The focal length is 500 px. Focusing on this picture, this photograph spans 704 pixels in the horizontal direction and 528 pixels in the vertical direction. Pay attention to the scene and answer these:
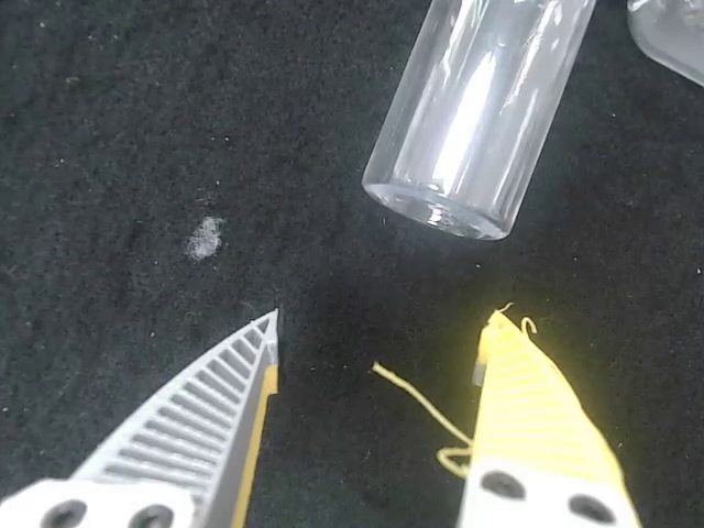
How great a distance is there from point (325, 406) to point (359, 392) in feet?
0.037

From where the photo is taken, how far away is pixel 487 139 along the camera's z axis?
4.81 inches

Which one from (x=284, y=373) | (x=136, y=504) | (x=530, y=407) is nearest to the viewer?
(x=136, y=504)

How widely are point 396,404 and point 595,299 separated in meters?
0.074

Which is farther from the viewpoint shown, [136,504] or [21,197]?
[21,197]

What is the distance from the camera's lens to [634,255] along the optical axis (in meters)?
0.167

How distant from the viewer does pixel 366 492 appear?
15.4 cm

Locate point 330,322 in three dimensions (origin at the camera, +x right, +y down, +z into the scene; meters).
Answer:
(-0.003, 0.020, 0.152)

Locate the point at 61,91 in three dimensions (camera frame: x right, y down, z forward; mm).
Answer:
(-78, -46, 141)

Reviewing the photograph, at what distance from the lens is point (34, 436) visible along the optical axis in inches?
5.50

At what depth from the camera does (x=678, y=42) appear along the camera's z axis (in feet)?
0.505

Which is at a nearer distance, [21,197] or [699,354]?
[21,197]

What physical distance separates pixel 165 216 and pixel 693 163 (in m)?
0.174

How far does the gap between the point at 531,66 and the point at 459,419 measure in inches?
4.11

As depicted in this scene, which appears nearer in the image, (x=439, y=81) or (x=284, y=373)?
(x=439, y=81)

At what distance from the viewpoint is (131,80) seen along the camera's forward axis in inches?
5.64

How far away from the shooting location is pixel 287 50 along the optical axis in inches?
5.89

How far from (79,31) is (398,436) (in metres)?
0.151

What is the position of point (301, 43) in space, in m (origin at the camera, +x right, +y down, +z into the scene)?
(-0.011, -0.064, 0.150)

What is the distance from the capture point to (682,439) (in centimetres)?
16.9

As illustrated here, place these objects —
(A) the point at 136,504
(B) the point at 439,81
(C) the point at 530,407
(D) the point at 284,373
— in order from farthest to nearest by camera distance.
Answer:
(D) the point at 284,373
(B) the point at 439,81
(C) the point at 530,407
(A) the point at 136,504

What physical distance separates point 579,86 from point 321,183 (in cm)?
9.1

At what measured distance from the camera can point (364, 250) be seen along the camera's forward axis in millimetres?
153
